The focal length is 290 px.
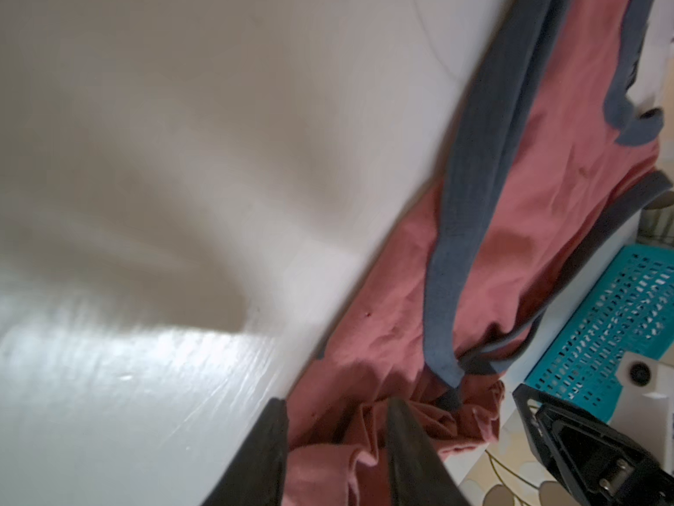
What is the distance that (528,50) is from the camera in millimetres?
103

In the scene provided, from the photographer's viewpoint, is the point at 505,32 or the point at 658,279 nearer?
the point at 505,32

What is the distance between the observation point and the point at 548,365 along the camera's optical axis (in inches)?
19.12

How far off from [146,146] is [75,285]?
3.4cm

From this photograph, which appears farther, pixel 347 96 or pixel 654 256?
pixel 654 256

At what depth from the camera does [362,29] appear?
76mm

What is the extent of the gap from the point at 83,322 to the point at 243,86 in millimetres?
65

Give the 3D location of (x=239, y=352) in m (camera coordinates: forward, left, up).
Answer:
(0.104, 0.034, -0.033)

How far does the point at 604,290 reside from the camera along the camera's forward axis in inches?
17.99

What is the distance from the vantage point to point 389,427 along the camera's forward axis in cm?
8.6

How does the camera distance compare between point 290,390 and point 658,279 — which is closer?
point 290,390

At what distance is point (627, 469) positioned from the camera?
255 millimetres

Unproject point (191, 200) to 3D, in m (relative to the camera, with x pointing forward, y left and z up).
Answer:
(0.072, 0.036, 0.012)

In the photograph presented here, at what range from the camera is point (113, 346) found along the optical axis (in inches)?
3.03

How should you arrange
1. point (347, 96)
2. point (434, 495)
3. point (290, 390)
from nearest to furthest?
point (434, 495)
point (347, 96)
point (290, 390)

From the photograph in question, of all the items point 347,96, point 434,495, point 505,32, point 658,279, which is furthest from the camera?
point 658,279

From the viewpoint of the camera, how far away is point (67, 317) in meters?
0.068

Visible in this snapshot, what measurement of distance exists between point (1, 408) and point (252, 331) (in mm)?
60

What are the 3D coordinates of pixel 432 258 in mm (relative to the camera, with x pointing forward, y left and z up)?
(129, -42, -2)

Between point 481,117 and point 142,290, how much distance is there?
0.409 feet

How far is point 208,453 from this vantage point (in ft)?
0.388

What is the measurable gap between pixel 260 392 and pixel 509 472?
0.801m

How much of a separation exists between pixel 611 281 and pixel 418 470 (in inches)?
22.22
